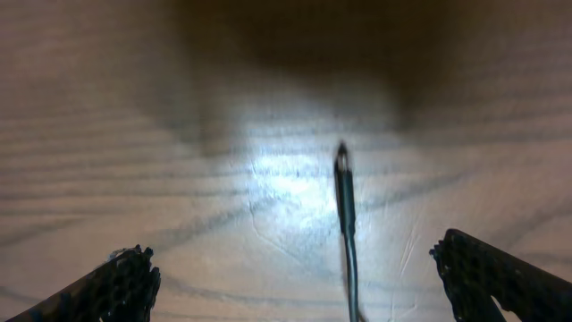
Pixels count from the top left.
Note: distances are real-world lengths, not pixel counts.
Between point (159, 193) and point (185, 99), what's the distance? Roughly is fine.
2 in

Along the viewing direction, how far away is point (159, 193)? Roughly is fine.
6 in

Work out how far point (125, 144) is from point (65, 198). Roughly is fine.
2 in

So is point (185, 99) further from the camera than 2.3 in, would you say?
yes

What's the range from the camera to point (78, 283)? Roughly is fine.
3 in

